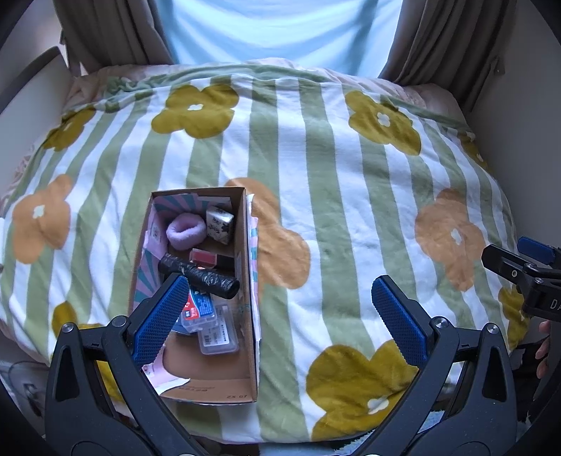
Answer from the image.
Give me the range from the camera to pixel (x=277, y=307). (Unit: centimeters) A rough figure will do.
36
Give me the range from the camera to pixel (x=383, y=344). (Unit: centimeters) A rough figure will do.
32
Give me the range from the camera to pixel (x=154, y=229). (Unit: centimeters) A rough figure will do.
34
